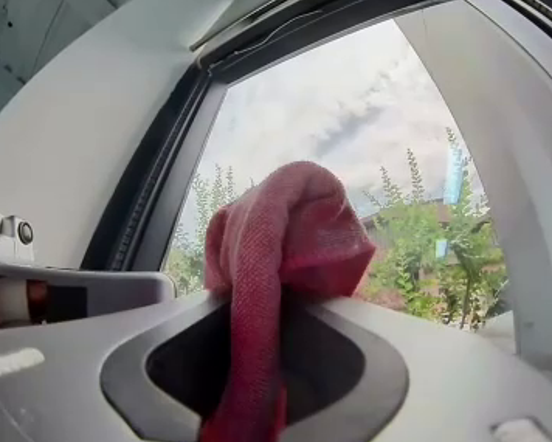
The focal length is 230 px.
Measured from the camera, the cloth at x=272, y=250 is 0.086 m away.
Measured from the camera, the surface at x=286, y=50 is 0.489 m away.
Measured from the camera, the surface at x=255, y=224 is 0.088 m away.
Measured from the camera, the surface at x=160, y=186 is 0.409 m away.
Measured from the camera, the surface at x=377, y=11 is 0.371 m away.
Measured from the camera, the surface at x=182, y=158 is 0.459 m away.
